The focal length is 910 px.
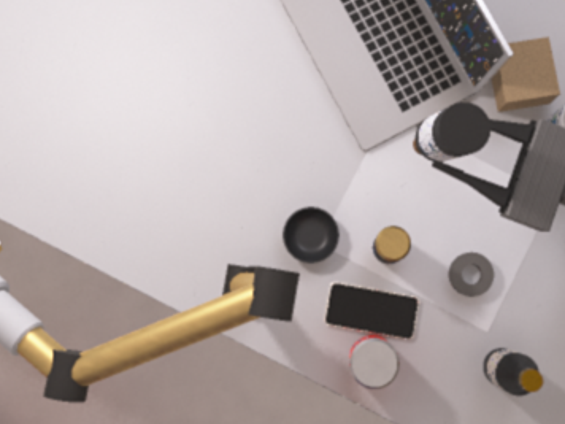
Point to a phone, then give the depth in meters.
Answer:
(372,310), 1.449 meters

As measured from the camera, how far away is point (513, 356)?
129.5 cm

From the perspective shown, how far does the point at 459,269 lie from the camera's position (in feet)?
4.71

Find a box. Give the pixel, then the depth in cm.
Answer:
[527, 77], 139.8 cm

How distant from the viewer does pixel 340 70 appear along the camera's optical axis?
4.866ft

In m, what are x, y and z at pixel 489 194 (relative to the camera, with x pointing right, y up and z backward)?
(0.258, 0.022, -1.115)

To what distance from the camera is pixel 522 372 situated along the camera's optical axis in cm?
121.5

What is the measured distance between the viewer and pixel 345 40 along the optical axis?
1.49 meters

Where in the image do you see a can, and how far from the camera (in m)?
(373, 362), 1.342 m

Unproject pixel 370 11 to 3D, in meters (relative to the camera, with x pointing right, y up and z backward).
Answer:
(0.148, 0.334, -1.489)

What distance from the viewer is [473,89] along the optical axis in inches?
57.72

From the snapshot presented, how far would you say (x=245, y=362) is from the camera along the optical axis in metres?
2.20

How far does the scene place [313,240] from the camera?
146.9 centimetres
